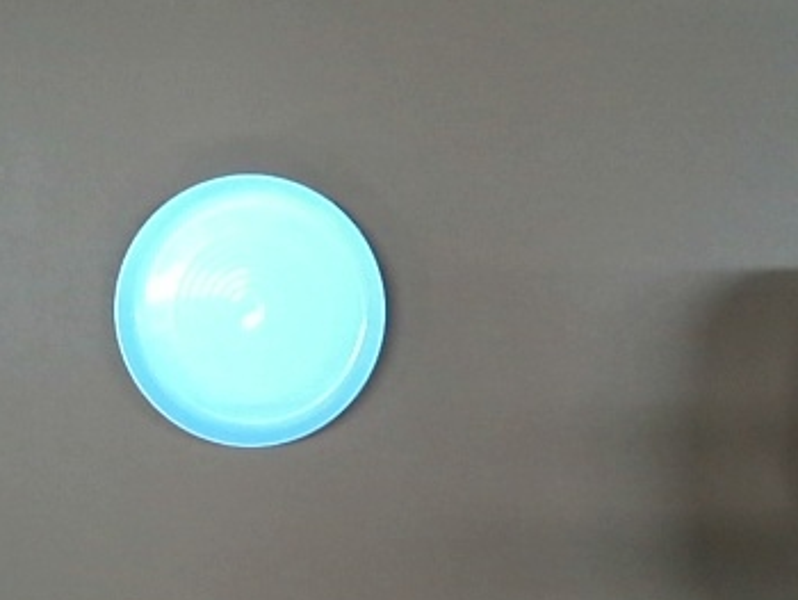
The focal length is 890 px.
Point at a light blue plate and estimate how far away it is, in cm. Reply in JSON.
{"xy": [251, 290], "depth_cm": 61.3}
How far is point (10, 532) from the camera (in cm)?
63.1
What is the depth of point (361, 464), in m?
0.63
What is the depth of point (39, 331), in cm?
62.1
